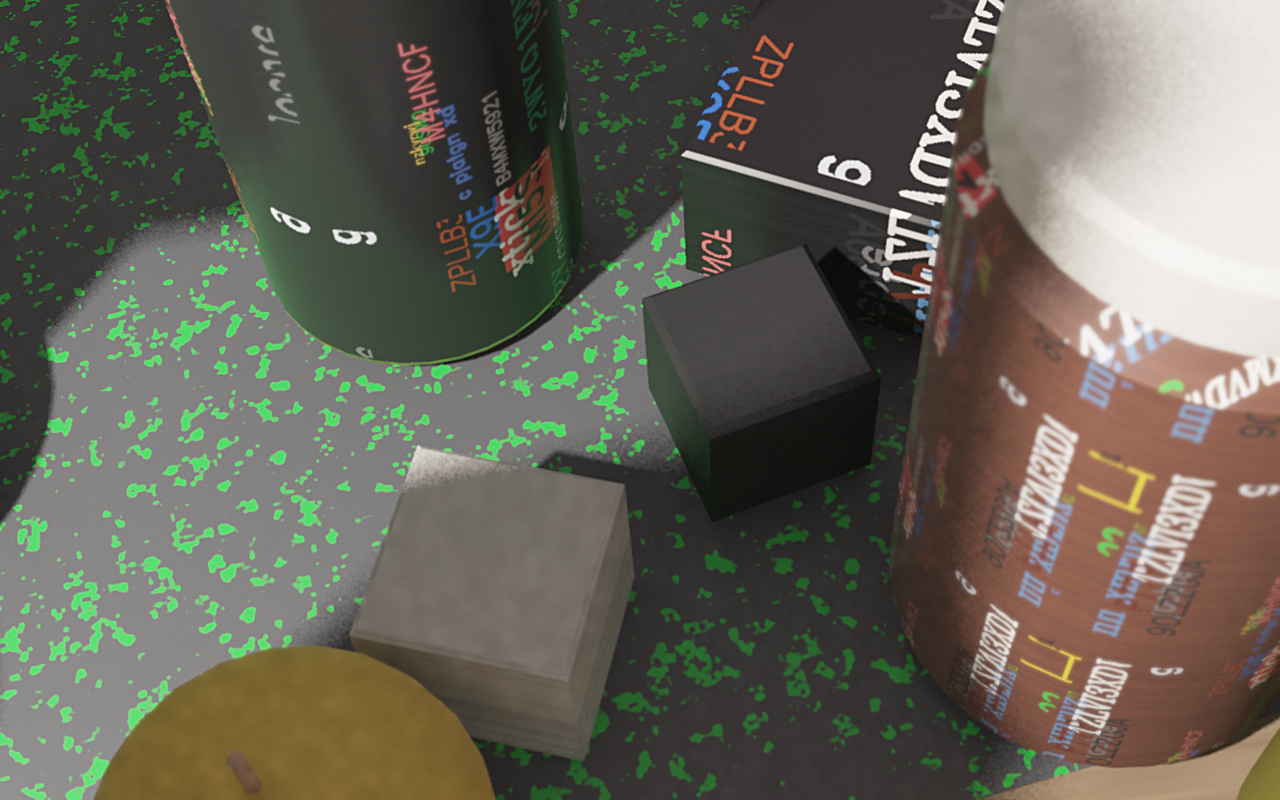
Prompt: Is the separation between the block located at column 502, row 596 and the camera under 0.5 metres? True or false?
Response: true

Prompt: From the camera's point of view, how much farther is point column 118, row 765 than point column 1053, row 387, in metres?
Response: about 0.041 metres

Prompt: What is the depth value of point column 1070, row 126, in metres?
Response: about 0.198 metres

Prompt: Does point column 702, row 270 lie farther from the camera than point column 235, row 786? True or false?
Response: true

Prompt: Distance from camera to point column 583, row 216: does it exceed 0.3 metres? True or false?
Response: true

Prompt: How far does the camera sit from point column 902, row 233, in metres?
Response: about 0.322 metres

Prompt: need distance point column 118, row 765 to point column 583, row 216
I need it in metres.
Response: about 0.160 metres

Prompt: distance point column 702, row 270 and the block located at column 502, row 596
I need it in metres.
Response: about 0.102 metres

